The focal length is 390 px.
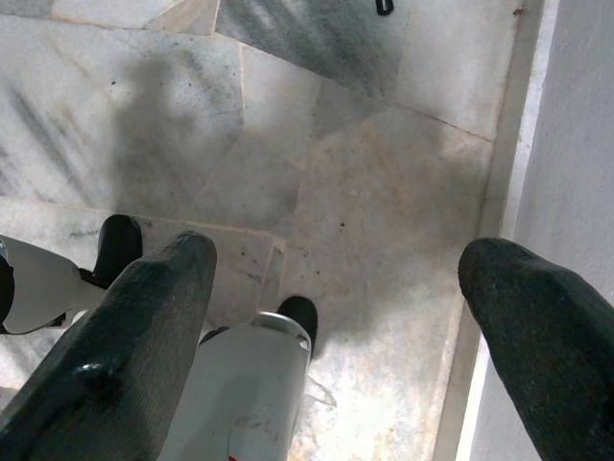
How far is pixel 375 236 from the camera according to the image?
637 millimetres

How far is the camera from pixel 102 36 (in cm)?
68.1

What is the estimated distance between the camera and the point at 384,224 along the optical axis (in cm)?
63.7

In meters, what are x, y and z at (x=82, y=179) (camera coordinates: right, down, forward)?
(-0.379, -0.075, 0.669)

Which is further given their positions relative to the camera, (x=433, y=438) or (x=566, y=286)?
(x=433, y=438)

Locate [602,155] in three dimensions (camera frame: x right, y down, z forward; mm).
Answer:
(294, -67, 384)

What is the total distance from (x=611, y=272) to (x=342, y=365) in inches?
15.87

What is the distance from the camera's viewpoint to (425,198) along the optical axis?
63.6 cm

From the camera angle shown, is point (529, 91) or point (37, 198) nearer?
point (529, 91)

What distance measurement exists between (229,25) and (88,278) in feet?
1.522

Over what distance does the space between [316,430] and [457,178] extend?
46.8 centimetres

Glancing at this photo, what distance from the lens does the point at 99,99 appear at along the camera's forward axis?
0.675m

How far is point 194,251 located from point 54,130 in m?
0.737

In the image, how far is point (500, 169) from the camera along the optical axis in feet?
1.945

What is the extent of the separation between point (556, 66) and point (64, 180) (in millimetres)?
771

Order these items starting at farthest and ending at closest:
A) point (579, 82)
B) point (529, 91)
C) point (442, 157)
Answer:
1. point (442, 157)
2. point (529, 91)
3. point (579, 82)

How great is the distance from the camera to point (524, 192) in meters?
0.533

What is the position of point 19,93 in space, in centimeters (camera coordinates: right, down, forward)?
(-49.6, -22.5, 68.7)

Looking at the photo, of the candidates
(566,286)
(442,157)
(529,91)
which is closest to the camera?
(566,286)

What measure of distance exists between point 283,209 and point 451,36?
0.398m

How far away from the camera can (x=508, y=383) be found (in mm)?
81

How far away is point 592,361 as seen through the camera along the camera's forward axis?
0.059 m
